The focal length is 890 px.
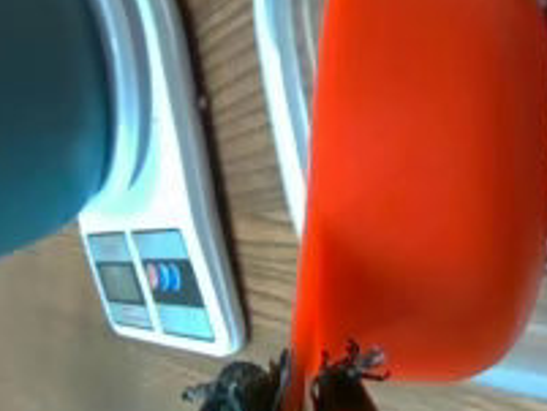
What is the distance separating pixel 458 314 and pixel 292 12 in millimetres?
118

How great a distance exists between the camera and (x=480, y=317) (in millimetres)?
109

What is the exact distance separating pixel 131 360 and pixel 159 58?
0.232 meters

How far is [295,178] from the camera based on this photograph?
0.704ft

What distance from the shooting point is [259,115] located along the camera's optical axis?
37.2 cm

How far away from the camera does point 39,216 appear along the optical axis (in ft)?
1.314

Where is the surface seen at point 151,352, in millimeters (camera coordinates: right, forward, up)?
(-70, 531, -83)

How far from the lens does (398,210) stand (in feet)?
0.344

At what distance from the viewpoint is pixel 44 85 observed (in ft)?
1.221

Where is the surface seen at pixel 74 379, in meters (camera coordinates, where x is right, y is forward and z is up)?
(-0.146, 0.682, -0.126)

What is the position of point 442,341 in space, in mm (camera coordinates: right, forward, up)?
(21, 110, -16)

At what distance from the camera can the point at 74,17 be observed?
1.274ft

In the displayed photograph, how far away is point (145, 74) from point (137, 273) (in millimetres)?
122

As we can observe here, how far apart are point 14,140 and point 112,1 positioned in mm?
78

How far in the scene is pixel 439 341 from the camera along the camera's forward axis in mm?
109

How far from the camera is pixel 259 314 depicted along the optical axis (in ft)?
1.331
